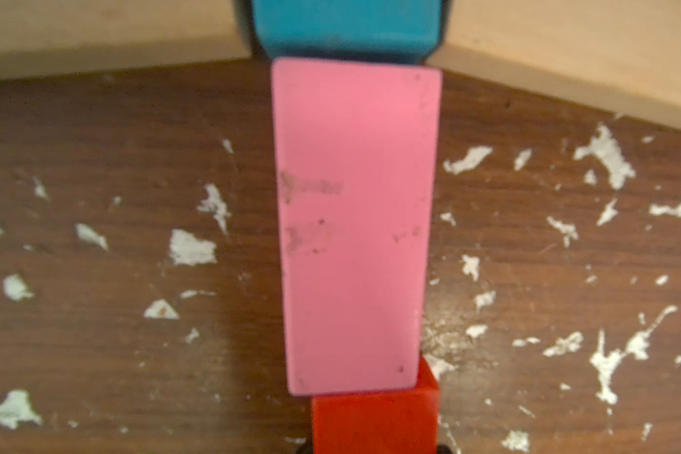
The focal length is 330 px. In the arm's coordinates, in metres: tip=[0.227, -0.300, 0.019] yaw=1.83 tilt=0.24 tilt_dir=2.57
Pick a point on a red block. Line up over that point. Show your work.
Red block: pixel (372, 423)
Where the gripper would land: (367, 445)
Offset right in the image ≈ -0.001 m
Offset up in the image ≈ 0.022 m
Image right, in the arm's axes = (cos(yaw), sin(yaw)) = (cos(1.83), sin(1.83)) = (-0.256, 0.967)
Image up, in the arm's axes = (-sin(yaw), cos(yaw)) = (-0.967, -0.256)
Move = offset right × image right + offset up × image up = -0.001 × (-0.256, 0.967) + 0.022 × (-0.967, -0.256) = (-0.021, -0.007) m
Goal = tip + move = (0.227, -0.300) + (-0.021, -0.007) = (0.206, -0.307) m
Length of the move = √((-0.021)² + (-0.007)²) = 0.022 m
Lined up already (within 0.02 m)? 0.022 ≥ 0.02, so no
